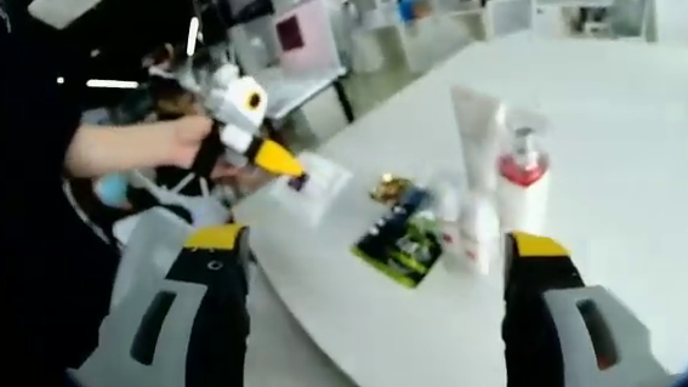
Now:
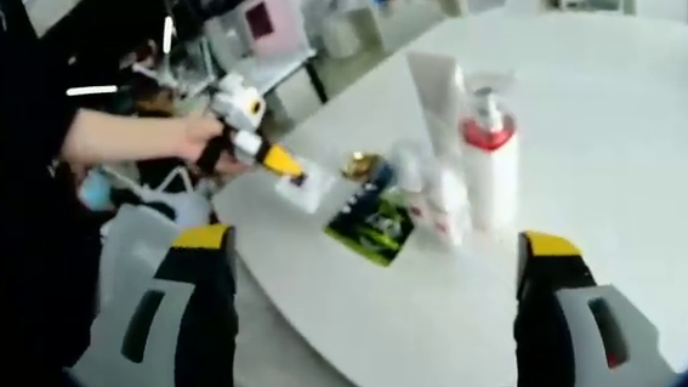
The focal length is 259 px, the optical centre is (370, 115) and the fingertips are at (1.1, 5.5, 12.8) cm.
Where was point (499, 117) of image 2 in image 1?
[535, 156]
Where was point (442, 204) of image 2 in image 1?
[474, 234]
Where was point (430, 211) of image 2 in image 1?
[461, 239]
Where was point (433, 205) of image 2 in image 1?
[465, 234]
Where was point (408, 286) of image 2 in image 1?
[434, 310]
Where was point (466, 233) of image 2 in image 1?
[494, 262]
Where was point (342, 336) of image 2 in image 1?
[364, 352]
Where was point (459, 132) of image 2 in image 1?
[495, 167]
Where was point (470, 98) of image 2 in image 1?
[510, 138]
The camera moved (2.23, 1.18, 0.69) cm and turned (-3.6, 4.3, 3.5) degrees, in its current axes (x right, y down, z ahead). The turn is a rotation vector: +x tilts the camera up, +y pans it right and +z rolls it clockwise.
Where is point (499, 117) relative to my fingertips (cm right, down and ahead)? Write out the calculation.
Same point in image 1: (535, 156)
Lens distortion: too large to triangulate
Depth by eye: about 18.0 cm
Right of the camera: about 9.8 cm
Down from the camera: about 0.1 cm
Offset = (right, down, depth) - fingertips = (9.8, 0.1, 18.0) - (1.1, 5.5, 12.8) = (8.7, -5.4, 5.2) cm
If I closed now, would that point be between the fingertips? no
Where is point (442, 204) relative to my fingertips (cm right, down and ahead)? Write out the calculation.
Same point in image 1: (474, 234)
Lens distortion: too large to triangulate
Depth by eye: about 19.5 cm
Right of the camera: about 5.8 cm
Down from the camera: about 7.2 cm
Offset = (right, down, depth) - fingertips = (5.8, 7.2, 19.5) - (1.1, 5.5, 12.8) = (4.7, 1.7, 6.7) cm
If I closed now, would that point be between the fingertips? no
